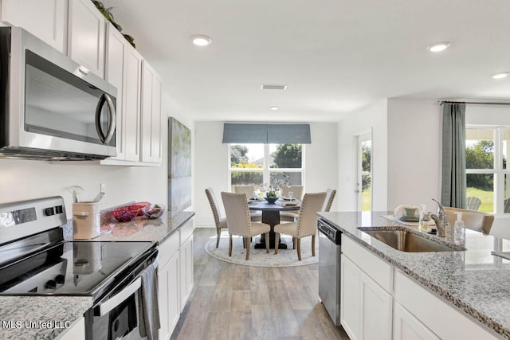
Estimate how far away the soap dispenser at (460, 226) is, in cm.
177.3
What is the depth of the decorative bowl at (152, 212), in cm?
248.0
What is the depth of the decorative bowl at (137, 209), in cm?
257.0
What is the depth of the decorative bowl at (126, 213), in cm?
237.7
